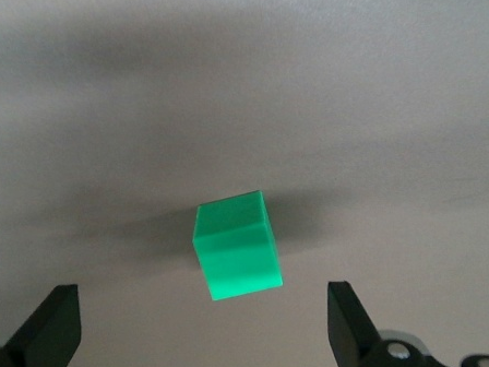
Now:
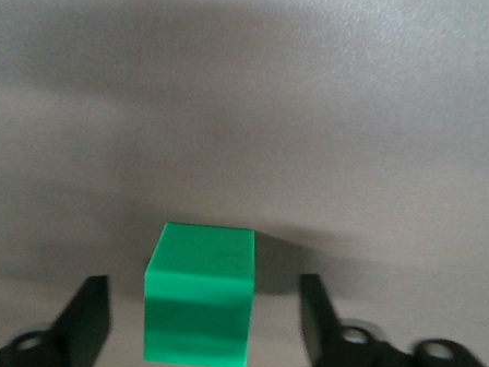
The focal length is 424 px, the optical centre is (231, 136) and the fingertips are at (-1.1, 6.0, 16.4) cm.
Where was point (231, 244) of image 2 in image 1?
[247, 203]
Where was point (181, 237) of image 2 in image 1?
[211, 211]
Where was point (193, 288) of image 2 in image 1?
[228, 239]
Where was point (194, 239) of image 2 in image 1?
[221, 209]
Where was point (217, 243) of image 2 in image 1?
[237, 206]
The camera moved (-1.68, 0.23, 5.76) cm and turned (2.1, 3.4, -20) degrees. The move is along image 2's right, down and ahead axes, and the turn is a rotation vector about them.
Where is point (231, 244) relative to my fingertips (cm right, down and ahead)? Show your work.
Same point in image 1: (247, 203)
Lens distortion: small
With the camera's turn undone = (247, 203) rotated by (-2.1, -3.4, 20) degrees = (196, 216)
Shift in x = 196 - 231 = -35 px
Pixels from centre = 196 - 231 = -35 px
Depth = (focal length * move right - pixels from centre * move ahead) / shift = (424 * (-1.68) - (-35) * 5.76) / (-35) = (-712.32 - (-201.6)) / (-35) = -510.72 / (-35) = 14.6 cm
Right of the camera = (x - centre x) * depth / focal length = (231 - 231) * 14.6 / 424 = 0.0 cm
Down from the camera = (y - centre y) * depth / focal length = (244 - 136) * 14.6 / 424 = 3.7 cm
From the fingertips = (right, down, depth) - fingertips = (0.0, 3.7, 14.6) - (-1.1, 6.0, 16.4) = (1.1, -2.3, -1.8) cm
Would closing now pinch that exact spot? no
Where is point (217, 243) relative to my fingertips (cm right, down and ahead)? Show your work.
Same point in image 1: (237, 206)
Lens distortion: small
With the camera's turn undone = (237, 206) rotated by (-2.1, -3.4, 20) degrees = (185, 215)
Shift in x = 185 - 217 = -32 px
Pixels from centre = 185 - 231 = -46 px
Depth = (focal length * move right - pixels from centre * move ahead) / shift = (424 * (-1.68) - (-46) * 5.76) / (-32) = (-712.32 - (-264.96)) / (-32) = -447.36 / (-32) = 14.0 cm
Right of the camera = (x - centre x) * depth / focal length = (217 - 231) * 14.0 / 424 = -0.5 cm
Down from the camera = (y - centre y) * depth / focal length = (243 - 136) * 14.0 / 424 = 3.5 cm
From the fingertips = (right, down, depth) - fingertips = (-0.5, 3.5, 14.0) - (-1.1, 6.0, 16.4) = (0.6, -2.5, -2.4) cm
Would closing now pinch that exact spot? no
